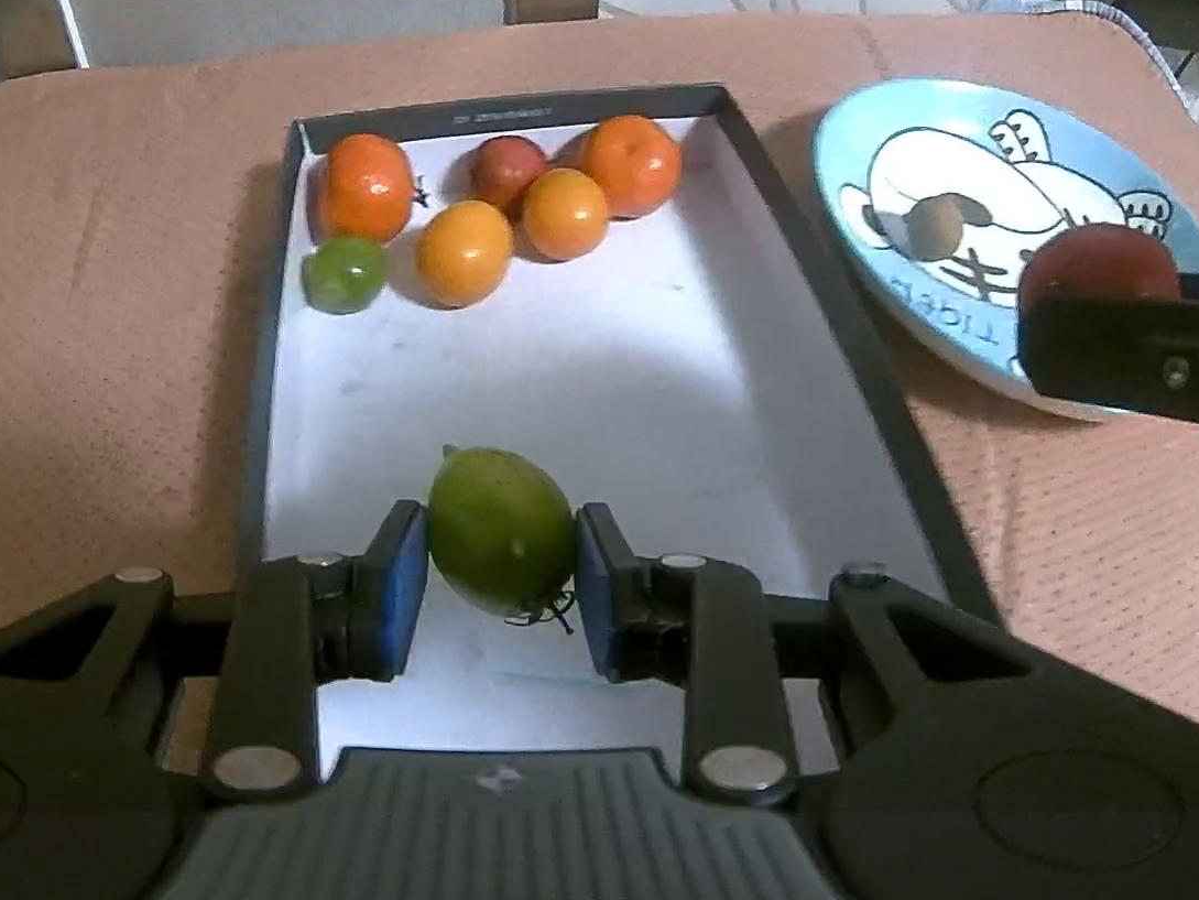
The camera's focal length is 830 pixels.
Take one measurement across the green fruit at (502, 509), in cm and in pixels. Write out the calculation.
Actual size ≈ 3.2 cm
Opposite edges: (502, 451), (502, 616)
Apparent size = 616 - 451 = 165 px
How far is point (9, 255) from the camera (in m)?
0.324
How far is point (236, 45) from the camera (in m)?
0.486
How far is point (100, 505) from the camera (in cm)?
23.7
